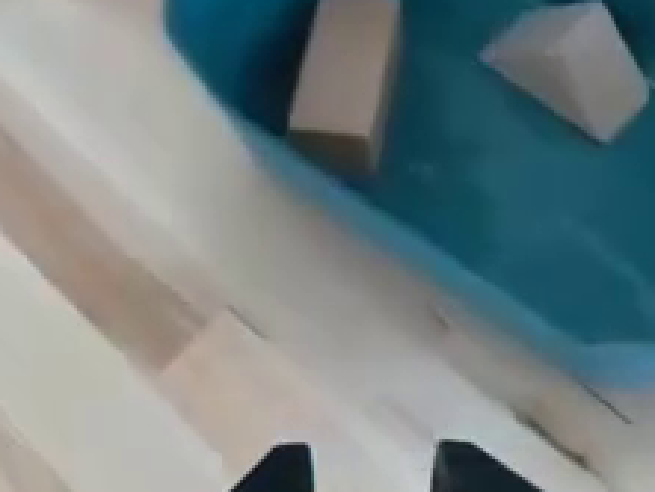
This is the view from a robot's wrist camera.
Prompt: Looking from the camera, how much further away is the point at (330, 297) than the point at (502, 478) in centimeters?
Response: Relative to the camera, the point at (330, 297) is deeper than the point at (502, 478) by 25.1 centimeters.

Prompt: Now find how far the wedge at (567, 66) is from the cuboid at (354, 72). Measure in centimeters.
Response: The segment joining the cuboid at (354, 72) and the wedge at (567, 66) has a length of 7.5 centimeters.

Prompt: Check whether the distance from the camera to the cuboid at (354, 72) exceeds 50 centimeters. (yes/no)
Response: no

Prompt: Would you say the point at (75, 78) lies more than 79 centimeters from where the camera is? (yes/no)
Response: no

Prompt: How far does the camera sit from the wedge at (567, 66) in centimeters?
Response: The z-distance from the camera to the wedge at (567, 66) is 34.9 centimeters.

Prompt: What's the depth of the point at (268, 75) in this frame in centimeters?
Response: Looking through the camera, the point at (268, 75) is about 36.3 centimeters away.

